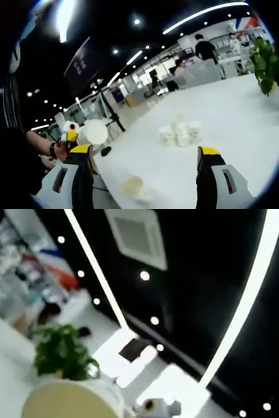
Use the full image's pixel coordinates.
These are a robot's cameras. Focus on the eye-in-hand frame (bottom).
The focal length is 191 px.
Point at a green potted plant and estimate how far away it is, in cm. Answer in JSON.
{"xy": [64, 352], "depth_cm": 74.3}
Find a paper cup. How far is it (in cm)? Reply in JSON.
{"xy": [67, 417], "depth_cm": 10.7}
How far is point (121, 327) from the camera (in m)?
6.016
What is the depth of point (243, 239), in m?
1.493
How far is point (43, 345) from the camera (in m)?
0.781
